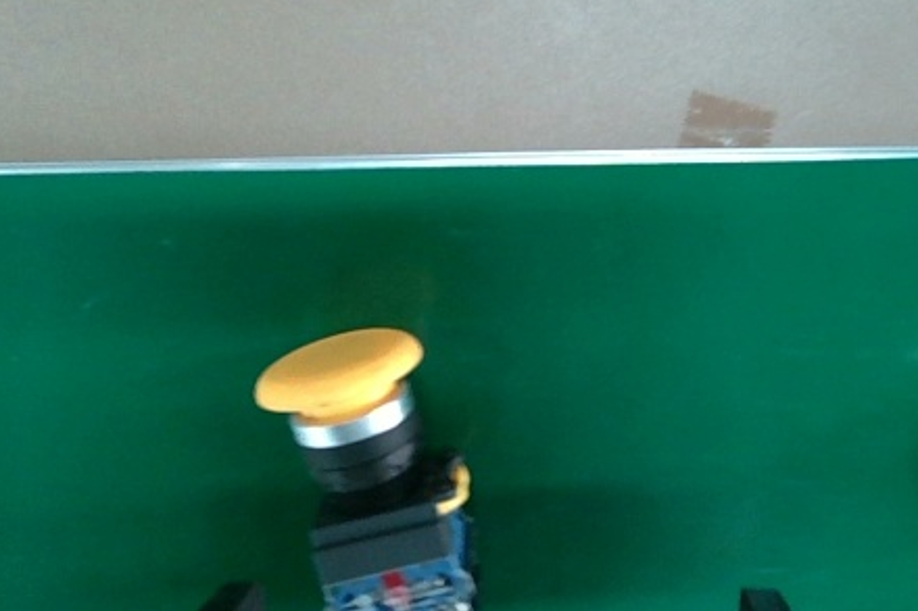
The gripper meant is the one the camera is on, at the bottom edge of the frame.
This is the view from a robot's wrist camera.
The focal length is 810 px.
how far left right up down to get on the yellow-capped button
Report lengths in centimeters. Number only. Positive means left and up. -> [+4.0, +4.3]
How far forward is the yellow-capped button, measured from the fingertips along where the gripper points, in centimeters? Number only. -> 2.9
